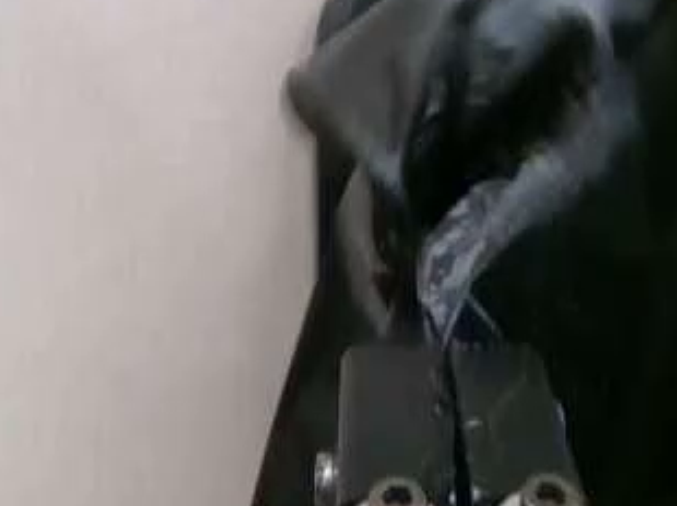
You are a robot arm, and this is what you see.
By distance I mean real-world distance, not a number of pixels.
### Tell me the distance between point (123, 461) and point (488, 398).
roughly 31.4 cm

### Tell me the distance between point (215, 382) and point (167, 395).
roughly 2.6 cm

### Tell me the distance between point (94, 210) and point (319, 9).
roughly 13.4 cm

